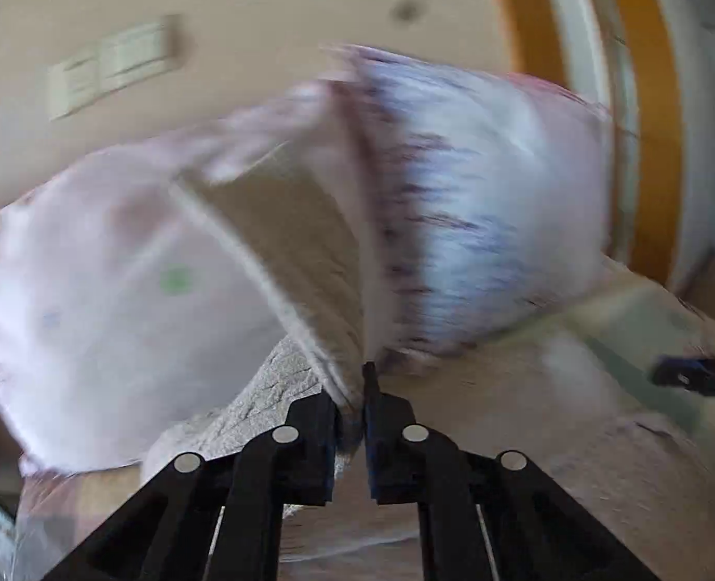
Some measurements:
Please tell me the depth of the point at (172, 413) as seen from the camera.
276 mm.
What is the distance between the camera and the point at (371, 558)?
171 mm.
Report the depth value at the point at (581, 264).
434 mm.
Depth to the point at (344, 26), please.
320 mm.
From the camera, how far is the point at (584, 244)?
413 mm.
